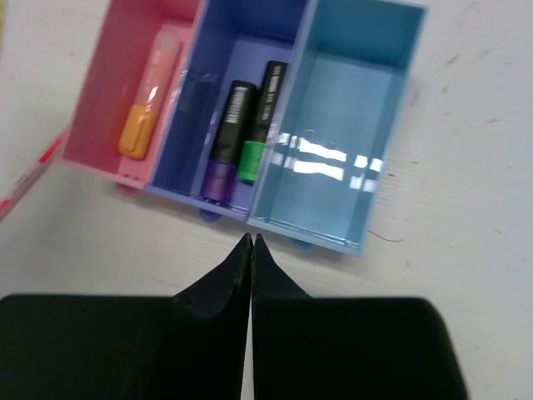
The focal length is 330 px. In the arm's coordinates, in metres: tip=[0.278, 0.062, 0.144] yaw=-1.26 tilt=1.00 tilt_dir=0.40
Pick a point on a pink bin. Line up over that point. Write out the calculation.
Pink bin: at (134, 21)
Where the gripper would land: (280, 240)
Gap right in the picture ≈ -0.116 m
Gap up in the picture ≈ 0.180 m
Picture right, in the arm's axes = (cos(yaw), sin(yaw)) = (cos(-1.26), sin(-1.26)) = (0.306, -0.952)
Picture up, in the arm's axes = (-sin(yaw), cos(yaw)) = (0.952, 0.306)
Move = gap right × picture right + gap up × picture up = -0.116 × (0.306, -0.952) + 0.180 × (0.952, 0.306) = (0.136, 0.166) m
New position = tip + move = (0.278, 0.062) + (0.136, 0.166) = (0.414, 0.228) m
Length of the move = √(0.136² + 0.166²) = 0.215 m
Lined up before moving (within 0.02 m)? 0.215 ≥ 0.02, so no
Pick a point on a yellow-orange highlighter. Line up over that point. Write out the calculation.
Yellow-orange highlighter: at (143, 116)
Where the gripper would land: (280, 240)
Gap right in the picture ≈ -0.119 m
Gap up in the picture ≈ 0.107 m
Picture right, in the arm's axes = (cos(yaw), sin(yaw)) = (cos(-1.26), sin(-1.26)) = (0.306, -0.952)
Picture up, in the arm's axes = (-sin(yaw), cos(yaw)) = (0.952, 0.306)
Move = gap right × picture right + gap up × picture up = -0.119 × (0.306, -0.952) + 0.107 × (0.952, 0.306) = (0.065, 0.146) m
New position = tip + move = (0.278, 0.062) + (0.065, 0.146) = (0.343, 0.208) m
Length of the move = √(0.065² + 0.146²) = 0.160 m
Lined up before moving (within 0.02 m)? 0.160 ≥ 0.02, so no
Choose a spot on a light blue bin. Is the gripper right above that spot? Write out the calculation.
Light blue bin: at (339, 103)
Where the gripper would land: (280, 240)
Gap right in the picture ≈ 0.051 m
Gap up in the picture ≈ 0.116 m
Picture right, in the arm's axes = (cos(yaw), sin(yaw)) = (cos(-1.26), sin(-1.26)) = (0.306, -0.952)
Picture up, in the arm's axes = (-sin(yaw), cos(yaw)) = (0.952, 0.306)
Move = gap right × picture right + gap up × picture up = 0.051 × (0.306, -0.952) + 0.116 × (0.952, 0.306) = (0.126, -0.013) m
New position = tip + move = (0.278, 0.062) + (0.126, -0.013) = (0.404, 0.049) m
Length of the move = √(0.126² + (-0.013)²) = 0.127 m
Lined up (within 0.02 m)? 0.127 ≥ 0.02, so no
